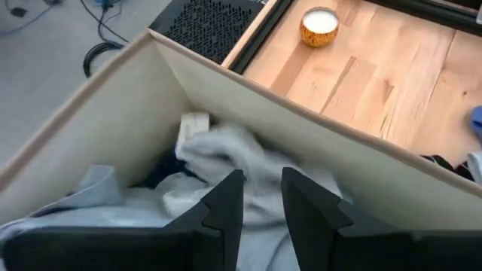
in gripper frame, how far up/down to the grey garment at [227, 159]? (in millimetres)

down 45

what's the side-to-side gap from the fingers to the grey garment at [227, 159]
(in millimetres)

left 26

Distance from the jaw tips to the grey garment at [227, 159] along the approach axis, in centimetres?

12.0

